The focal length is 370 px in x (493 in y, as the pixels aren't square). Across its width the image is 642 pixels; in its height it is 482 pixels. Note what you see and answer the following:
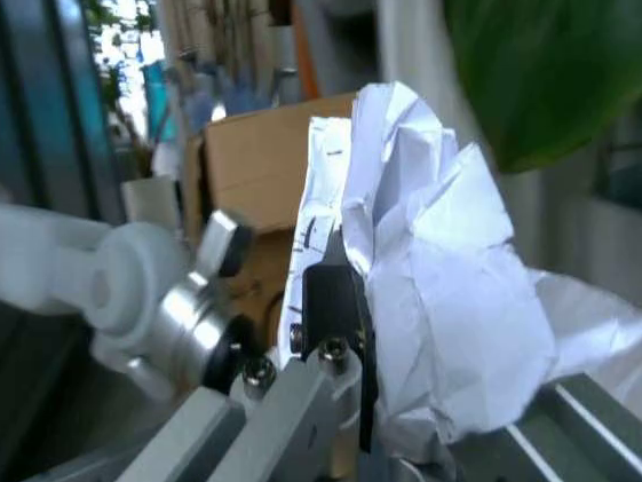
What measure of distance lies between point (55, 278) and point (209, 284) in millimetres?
173

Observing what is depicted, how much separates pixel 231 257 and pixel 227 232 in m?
0.02

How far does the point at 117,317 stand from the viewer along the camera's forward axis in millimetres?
330

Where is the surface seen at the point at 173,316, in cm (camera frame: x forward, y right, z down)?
(32.4, -13.1, 5.0)

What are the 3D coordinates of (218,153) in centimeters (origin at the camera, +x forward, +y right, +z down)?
(66.0, -18.4, -11.6)

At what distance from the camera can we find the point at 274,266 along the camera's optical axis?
714mm

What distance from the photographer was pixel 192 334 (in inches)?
12.46

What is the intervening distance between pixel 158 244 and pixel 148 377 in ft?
0.33

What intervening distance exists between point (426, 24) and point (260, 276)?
0.43 metres

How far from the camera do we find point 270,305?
2.376 ft

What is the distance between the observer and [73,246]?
1.193 feet

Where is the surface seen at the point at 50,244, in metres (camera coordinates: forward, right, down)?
(0.366, -0.273, 0.003)

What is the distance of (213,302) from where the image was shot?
32.5 cm

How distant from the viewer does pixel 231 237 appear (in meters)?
0.32

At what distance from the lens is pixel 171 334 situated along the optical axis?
0.33 meters

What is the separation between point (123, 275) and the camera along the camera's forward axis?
0.33 meters
